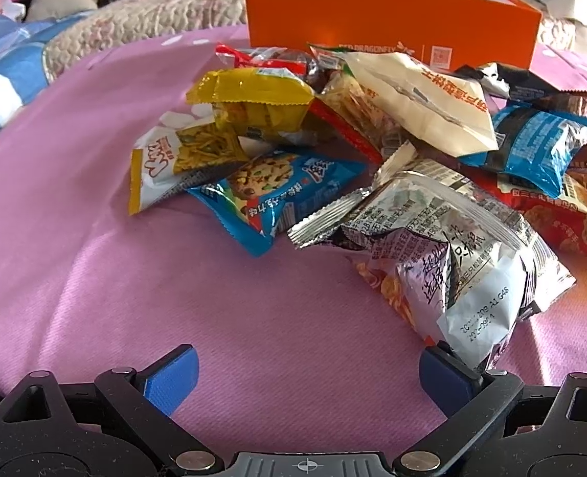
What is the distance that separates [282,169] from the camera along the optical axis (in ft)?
0.736

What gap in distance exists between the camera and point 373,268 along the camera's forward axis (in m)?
0.172

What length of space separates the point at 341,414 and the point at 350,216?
86mm

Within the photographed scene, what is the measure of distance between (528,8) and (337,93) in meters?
0.259

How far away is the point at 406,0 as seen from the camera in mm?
286

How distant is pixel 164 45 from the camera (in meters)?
0.524

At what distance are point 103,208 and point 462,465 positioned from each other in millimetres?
266

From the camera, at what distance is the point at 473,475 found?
2.02 inches

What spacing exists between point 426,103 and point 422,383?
13.9 centimetres

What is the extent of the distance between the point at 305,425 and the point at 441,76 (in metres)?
0.186

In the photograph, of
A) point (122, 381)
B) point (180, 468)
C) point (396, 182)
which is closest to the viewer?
point (180, 468)

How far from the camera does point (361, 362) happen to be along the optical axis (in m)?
0.163

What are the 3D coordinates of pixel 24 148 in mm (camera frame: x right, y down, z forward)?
(-308, -108, 352)

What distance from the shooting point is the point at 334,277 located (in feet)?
0.645

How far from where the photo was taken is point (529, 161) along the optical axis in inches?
7.20

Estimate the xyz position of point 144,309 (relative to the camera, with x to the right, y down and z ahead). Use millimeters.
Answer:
(-80, 37, 192)

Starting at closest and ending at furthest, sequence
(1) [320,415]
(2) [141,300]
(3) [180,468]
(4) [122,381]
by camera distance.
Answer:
(3) [180,468], (4) [122,381], (1) [320,415], (2) [141,300]

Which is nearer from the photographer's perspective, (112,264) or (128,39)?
(112,264)

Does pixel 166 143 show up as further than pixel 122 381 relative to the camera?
Yes

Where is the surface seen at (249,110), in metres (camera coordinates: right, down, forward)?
(-0.027, -0.078, 0.223)

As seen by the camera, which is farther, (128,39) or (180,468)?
(128,39)

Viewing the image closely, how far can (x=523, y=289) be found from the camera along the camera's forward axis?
138 mm

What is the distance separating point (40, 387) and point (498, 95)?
11.18 inches
